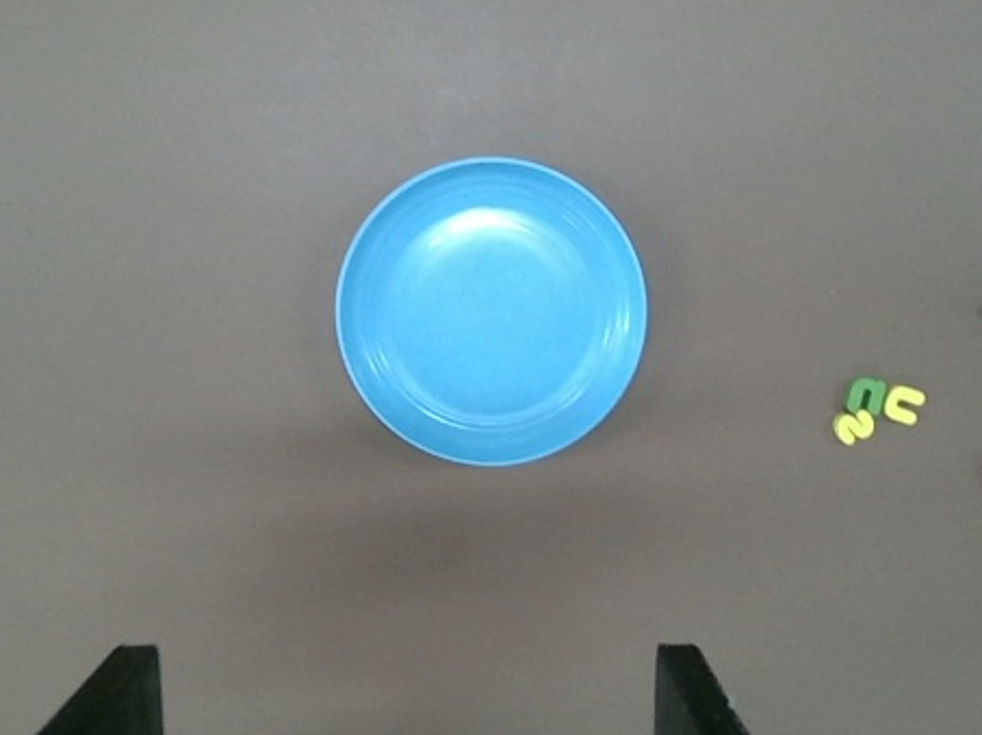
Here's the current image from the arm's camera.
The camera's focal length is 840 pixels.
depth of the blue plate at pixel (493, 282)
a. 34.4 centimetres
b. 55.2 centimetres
b. 55.2 centimetres
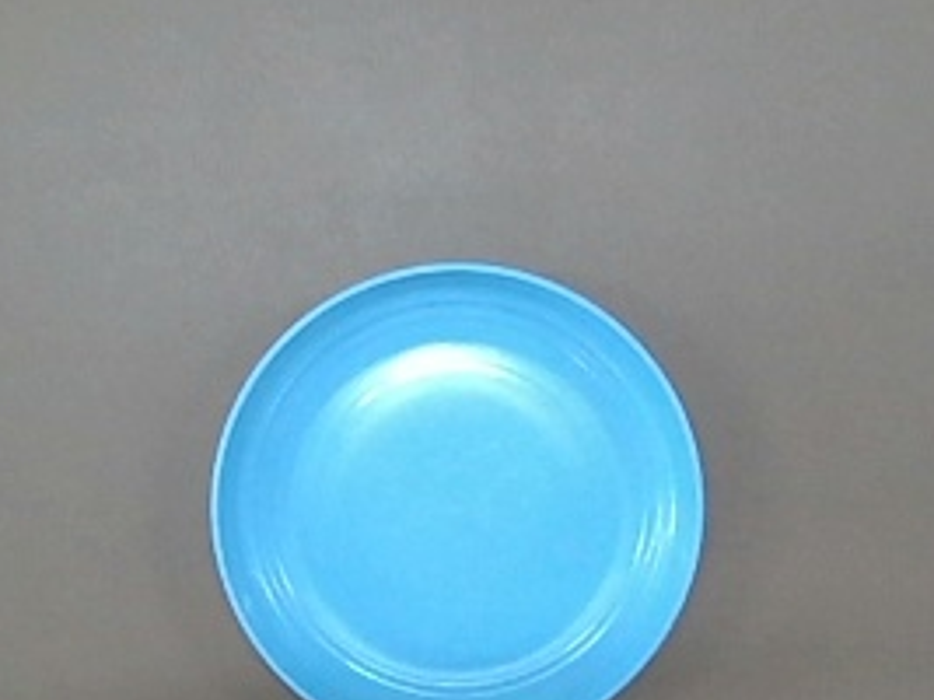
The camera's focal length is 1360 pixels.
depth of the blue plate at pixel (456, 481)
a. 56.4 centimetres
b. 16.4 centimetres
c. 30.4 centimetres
a. 56.4 centimetres
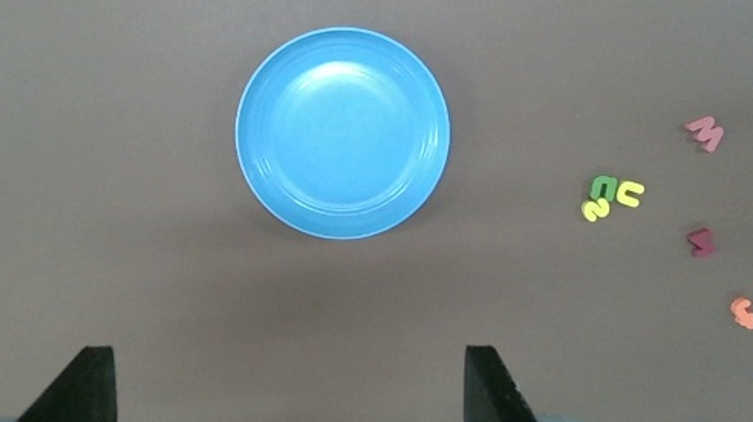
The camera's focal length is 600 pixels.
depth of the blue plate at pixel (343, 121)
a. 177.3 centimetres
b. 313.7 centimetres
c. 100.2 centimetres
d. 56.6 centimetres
d. 56.6 centimetres
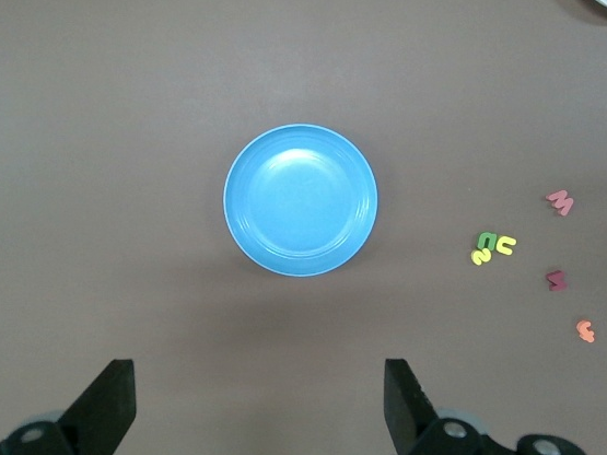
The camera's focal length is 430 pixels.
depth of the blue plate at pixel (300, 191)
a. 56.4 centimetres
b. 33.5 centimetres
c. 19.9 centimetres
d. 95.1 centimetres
a. 56.4 centimetres
